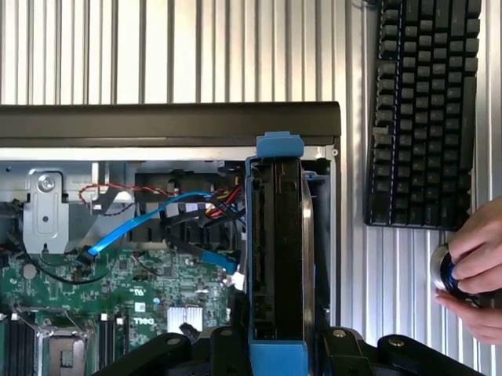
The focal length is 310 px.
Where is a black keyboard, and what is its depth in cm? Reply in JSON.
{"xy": [424, 121], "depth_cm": 37.5}
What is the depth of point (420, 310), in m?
0.406
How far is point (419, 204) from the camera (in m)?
0.376
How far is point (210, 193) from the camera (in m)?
0.300
